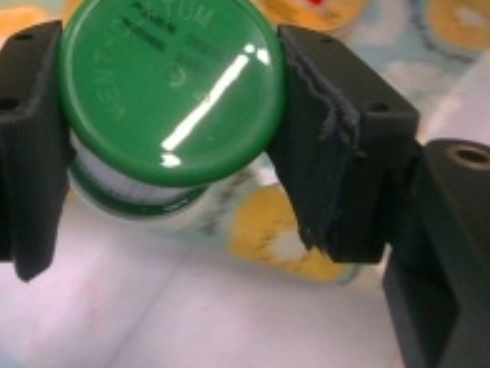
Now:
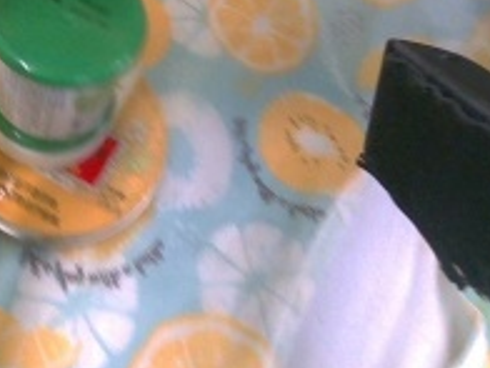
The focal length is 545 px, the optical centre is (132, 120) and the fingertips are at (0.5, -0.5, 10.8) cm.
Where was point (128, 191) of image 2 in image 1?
[340, 13]
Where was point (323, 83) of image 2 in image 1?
out of view
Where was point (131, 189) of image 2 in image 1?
[342, 12]
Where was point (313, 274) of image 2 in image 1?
[460, 98]
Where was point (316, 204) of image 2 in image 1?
[467, 55]
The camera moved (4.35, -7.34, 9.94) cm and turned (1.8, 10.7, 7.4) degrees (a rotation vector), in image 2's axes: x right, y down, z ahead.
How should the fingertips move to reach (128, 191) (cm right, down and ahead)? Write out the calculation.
Match in image 1: (340, 13)
Lens distortion: small
Corrected for the turn = (340, 13) rotated by (-1.8, -10.7, -7.4) degrees = (216, 17)
Parallax in y = 17 - 191 = -174 px
Pixels from centre = 17 - 120 = -103 px
Depth = (focal length · move down - pixels from centre · move ahead) / parallax = (545 · (-7.34) - (-103) · 9.94) / (-174) = (-4000.3 - (-1023.82)) / (-174) = -2976.48 / (-174) = 17.1 cm
Right of the camera = (x - centre x) · depth / focal length = (128 - 132) · 17.1 / 545 = -0.1 cm
Down from the camera = (y - centre y) · depth / focal length = (191 - 120) · 17.1 / 545 = 2.2 cm
From the fingertips = (right, down, depth) - fingertips = (-0.1, 2.2, 17.1) - (0.5, -0.5, 10.8) = (-0.6, 2.7, 6.3) cm
Would the fingertips close on that exact spot? no
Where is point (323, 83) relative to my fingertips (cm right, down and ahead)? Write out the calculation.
Match in image 1: out of view, so can't triangulate
Estimated depth ≈ 23.1 cm
Right of the camera = (x - centre x) · depth / focal length = (323 - 132) · 23.1 / 545 = 8.1 cm
Down from the camera = (y - centre y) · depth / focal length = (83 - 120) · 23.1 / 545 = -1.6 cm
From the fingertips = (right, down, depth) - fingertips = (8.1, -1.6, 23.1) - (0.5, -0.5, 10.8) = (7.6, -1.1, 12.3) cm
Would the fingertips close on that exact spot? no
